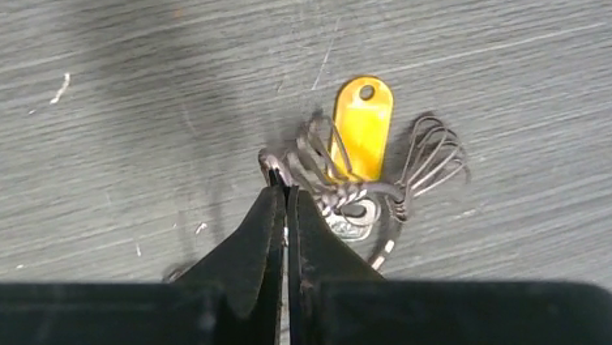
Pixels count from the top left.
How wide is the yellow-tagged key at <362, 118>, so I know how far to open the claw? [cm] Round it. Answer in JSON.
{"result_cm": 2}
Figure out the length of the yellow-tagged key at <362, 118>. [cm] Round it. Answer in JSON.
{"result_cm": 4}
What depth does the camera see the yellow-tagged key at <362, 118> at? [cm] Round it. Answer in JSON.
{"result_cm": 20}
